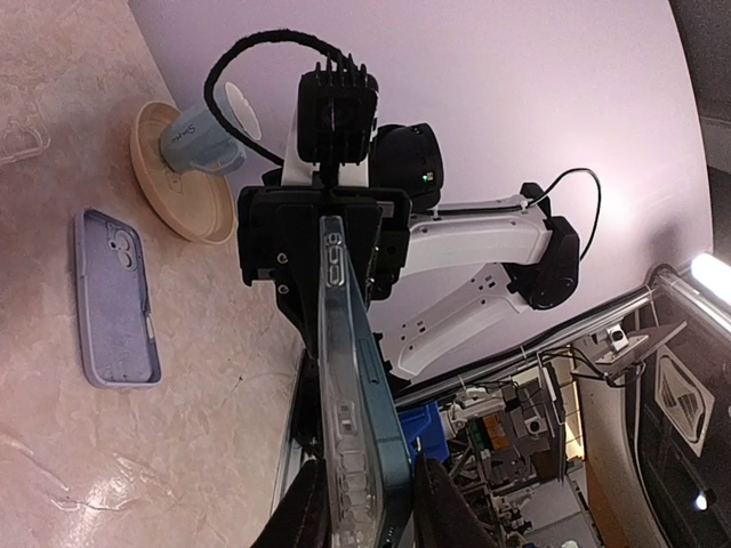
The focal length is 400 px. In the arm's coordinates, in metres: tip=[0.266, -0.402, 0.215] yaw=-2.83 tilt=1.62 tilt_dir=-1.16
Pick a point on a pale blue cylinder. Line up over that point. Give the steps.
Pale blue cylinder: at (206, 131)
Where the gripper would land: (19, 534)
Error right in the image ≈ -0.164 m (measured in the arm's xy plane; from this camera angle, the point appears right of the landing spot)
Error up in the image ≈ 0.370 m
Image right, in the arm's axes = (cos(yaw), sin(yaw)) = (cos(-2.83), sin(-2.83)) = (-0.952, -0.307)
Image up, in the arm's axes = (-sin(yaw), cos(yaw)) = (0.307, -0.952)
Move = error right * image right + error up * image up = -0.164 * (-0.952, -0.307) + 0.370 * (0.307, -0.952) = (0.270, -0.302) m
Goal = tip + move = (0.266, -0.402) + (0.270, -0.302) = (0.536, -0.704) m
Length of the move = sqrt(0.270^2 + (-0.302)^2) = 0.405 m
Already lined up (within 0.02 m)? 0.405 >= 0.02, so no
